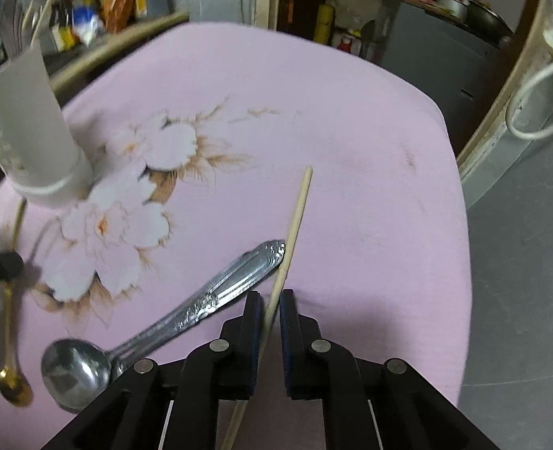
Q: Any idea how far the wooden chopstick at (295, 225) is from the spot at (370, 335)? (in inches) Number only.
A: 3.0
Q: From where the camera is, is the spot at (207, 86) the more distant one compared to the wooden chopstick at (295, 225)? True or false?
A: True.
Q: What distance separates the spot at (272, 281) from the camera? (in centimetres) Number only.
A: 12.9
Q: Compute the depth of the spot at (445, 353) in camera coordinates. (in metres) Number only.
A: 0.105
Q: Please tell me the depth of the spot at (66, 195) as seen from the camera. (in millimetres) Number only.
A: 140
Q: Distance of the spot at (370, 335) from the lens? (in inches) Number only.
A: 4.5
